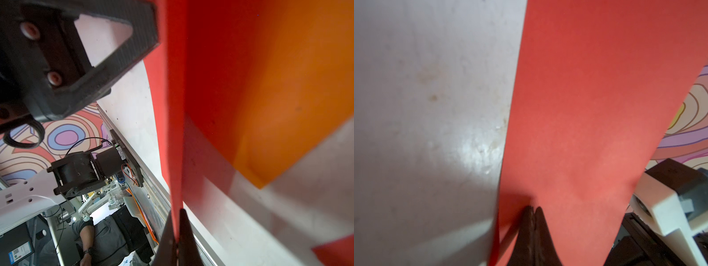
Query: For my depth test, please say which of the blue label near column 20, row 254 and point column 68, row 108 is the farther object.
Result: The blue label near column 20, row 254.
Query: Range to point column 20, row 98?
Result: About 3.8 inches.
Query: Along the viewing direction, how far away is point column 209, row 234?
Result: About 5.8 inches.
